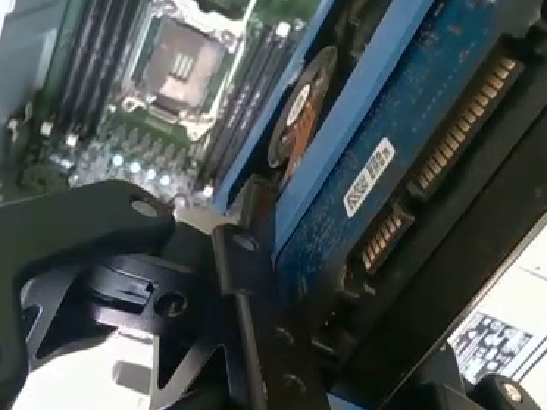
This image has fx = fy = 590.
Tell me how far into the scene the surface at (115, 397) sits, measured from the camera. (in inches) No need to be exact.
25
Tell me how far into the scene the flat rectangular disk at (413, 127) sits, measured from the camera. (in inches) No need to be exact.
4
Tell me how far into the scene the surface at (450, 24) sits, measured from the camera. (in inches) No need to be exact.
4
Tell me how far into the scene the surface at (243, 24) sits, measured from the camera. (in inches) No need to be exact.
18
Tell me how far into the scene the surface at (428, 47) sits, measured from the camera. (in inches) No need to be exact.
4
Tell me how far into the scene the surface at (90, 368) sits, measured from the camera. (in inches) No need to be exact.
25
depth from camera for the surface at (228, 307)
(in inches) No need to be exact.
4
